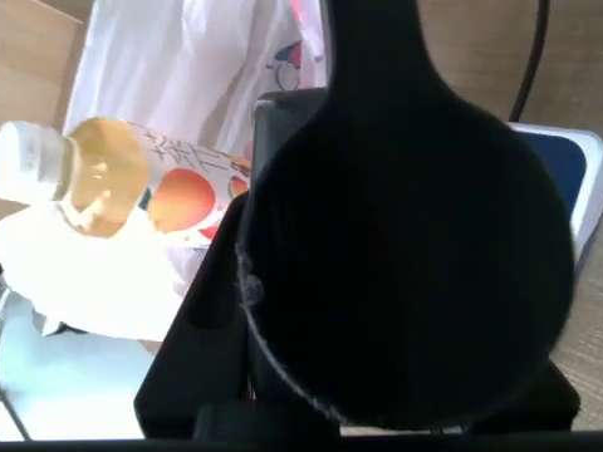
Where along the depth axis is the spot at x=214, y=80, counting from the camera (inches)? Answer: 13.6 in.
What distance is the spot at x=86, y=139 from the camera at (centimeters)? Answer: 21.0 cm.
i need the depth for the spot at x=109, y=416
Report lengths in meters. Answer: 1.566 m.
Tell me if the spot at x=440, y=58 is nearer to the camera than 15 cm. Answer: No.
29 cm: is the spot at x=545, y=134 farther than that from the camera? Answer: No.
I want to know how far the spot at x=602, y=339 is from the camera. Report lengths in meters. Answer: 0.185 m.
